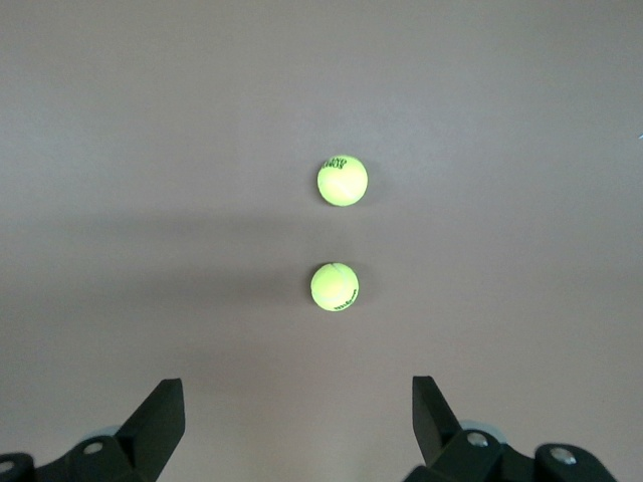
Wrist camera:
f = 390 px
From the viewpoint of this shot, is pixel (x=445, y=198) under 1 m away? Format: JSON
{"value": true}
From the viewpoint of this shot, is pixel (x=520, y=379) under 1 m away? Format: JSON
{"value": true}
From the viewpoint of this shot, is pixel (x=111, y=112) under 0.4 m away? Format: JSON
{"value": false}
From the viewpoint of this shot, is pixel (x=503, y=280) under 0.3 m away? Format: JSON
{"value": false}
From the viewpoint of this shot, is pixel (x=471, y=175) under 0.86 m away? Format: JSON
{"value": true}
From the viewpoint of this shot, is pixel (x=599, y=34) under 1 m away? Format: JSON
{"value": true}
